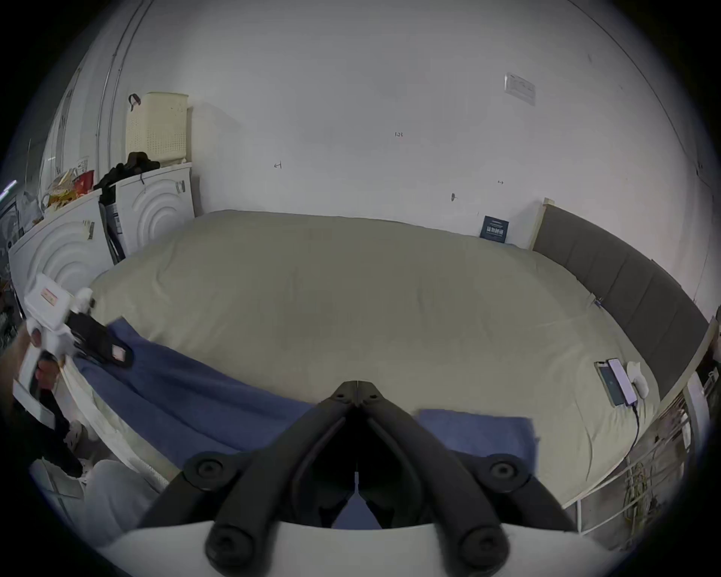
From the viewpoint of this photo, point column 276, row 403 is 23.7 cm away.
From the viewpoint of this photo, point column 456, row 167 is 93.2 cm away.
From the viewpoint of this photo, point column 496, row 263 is 70.3 cm away.
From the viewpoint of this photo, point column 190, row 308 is 36.1 cm away.
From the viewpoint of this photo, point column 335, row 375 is 29.4 cm away.
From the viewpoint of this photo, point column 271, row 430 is 20.3 cm away.
